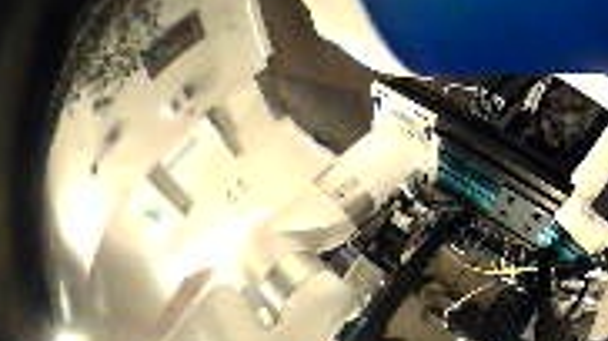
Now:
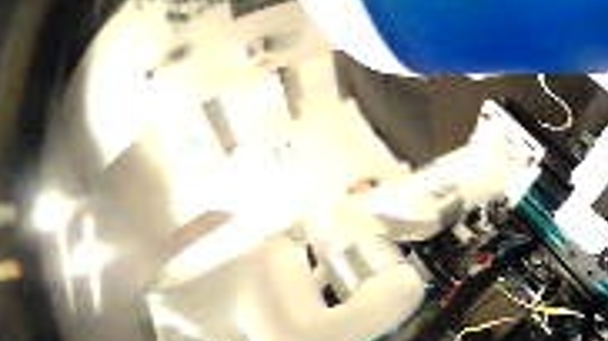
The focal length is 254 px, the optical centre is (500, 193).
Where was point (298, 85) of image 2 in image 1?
[231, 121]
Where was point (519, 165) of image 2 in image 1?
[420, 138]
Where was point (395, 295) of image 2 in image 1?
[321, 306]
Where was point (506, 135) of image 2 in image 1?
[395, 111]
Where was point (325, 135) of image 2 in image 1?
[271, 161]
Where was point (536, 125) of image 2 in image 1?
[428, 97]
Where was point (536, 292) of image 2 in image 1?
[498, 256]
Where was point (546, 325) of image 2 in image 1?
[518, 286]
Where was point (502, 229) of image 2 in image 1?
[433, 204]
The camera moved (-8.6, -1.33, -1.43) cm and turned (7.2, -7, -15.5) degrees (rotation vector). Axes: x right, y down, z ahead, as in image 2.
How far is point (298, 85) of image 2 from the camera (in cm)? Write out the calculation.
Same point in image 1: (231, 121)
Lens distortion: too large to triangulate
Estimated depth ~ 257.6 cm
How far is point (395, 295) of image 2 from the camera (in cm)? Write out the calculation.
Same point in image 1: (321, 306)
Lens distortion: too large to triangulate
Estimated depth ~ 24.6 cm
